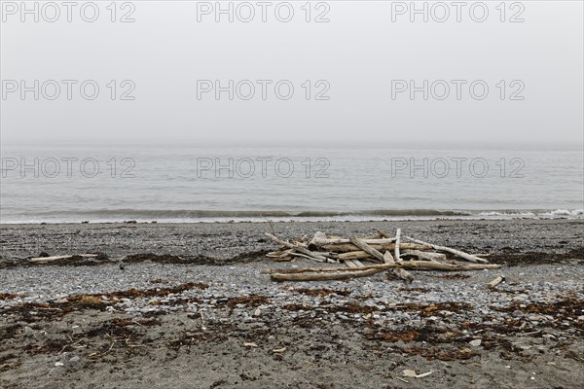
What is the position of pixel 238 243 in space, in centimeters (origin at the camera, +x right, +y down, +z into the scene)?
(-195, 180, 1714)

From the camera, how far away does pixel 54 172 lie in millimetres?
55812

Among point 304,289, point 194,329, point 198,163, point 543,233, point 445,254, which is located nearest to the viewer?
point 194,329

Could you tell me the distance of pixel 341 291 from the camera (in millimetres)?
9359

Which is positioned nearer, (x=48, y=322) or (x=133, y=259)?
(x=48, y=322)

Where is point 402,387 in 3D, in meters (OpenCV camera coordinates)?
(1.29, 2.25, 5.45)

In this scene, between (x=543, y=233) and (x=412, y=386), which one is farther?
(x=543, y=233)

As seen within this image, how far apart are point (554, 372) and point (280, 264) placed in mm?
7887

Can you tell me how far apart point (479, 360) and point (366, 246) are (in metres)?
6.40

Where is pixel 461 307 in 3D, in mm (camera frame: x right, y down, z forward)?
(2988, 1995, 8219)

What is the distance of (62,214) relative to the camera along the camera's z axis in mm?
28734

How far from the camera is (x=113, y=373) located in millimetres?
5703

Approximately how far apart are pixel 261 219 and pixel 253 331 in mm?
20558

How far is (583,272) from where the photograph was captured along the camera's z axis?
38.6 feet

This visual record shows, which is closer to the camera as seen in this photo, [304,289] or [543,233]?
[304,289]

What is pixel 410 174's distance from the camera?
57.1 meters

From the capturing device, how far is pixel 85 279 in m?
10.7

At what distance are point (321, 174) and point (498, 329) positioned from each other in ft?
162

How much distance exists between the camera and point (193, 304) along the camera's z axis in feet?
27.3

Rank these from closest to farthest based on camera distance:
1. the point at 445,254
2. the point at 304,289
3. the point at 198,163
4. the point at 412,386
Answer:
the point at 412,386 < the point at 304,289 < the point at 445,254 < the point at 198,163

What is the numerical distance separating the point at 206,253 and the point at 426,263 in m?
7.24

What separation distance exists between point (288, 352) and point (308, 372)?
0.63 metres

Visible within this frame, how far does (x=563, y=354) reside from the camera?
626cm
